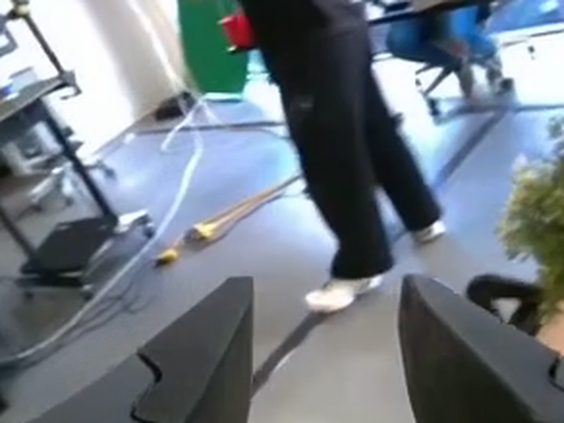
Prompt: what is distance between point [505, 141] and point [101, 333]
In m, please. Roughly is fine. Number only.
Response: 2.2

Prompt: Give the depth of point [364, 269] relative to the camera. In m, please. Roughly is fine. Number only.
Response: 2.3

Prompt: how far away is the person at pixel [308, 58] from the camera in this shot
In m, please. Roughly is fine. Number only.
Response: 1.9

